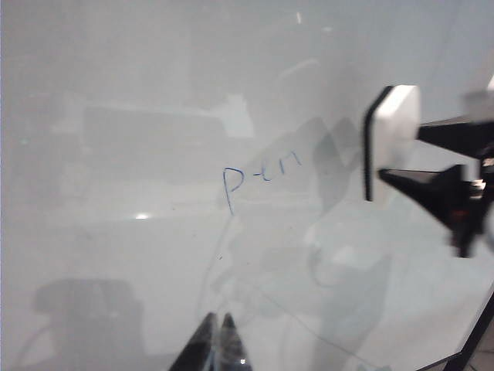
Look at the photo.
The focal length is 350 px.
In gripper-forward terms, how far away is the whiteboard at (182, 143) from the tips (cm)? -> Around 23.3cm
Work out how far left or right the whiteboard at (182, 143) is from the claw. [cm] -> Left: 5.8cm
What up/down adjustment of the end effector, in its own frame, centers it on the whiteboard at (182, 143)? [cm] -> Down: 4.1cm
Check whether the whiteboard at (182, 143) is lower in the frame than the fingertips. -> No
